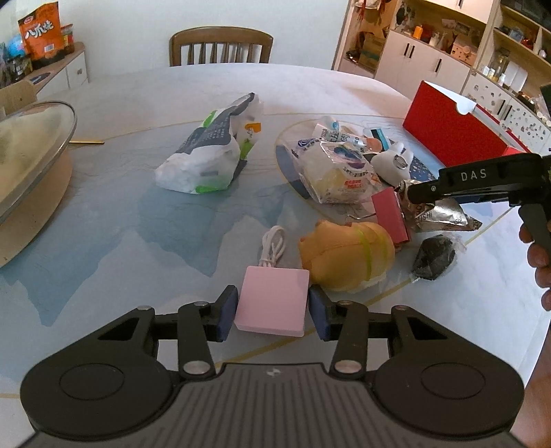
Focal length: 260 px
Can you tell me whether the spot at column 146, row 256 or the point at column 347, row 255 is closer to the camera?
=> point at column 347, row 255
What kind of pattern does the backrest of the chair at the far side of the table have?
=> Vertical slats
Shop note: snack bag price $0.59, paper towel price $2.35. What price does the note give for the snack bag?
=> $0.59
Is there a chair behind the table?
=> Yes, a wooden chair stands behind the table.
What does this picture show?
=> A black gripper reaches toward a pink, rounded square object on a grey-blue table cluttered with wrappers and other items, with a second robot arm on the right and a kitchen-like room behind.
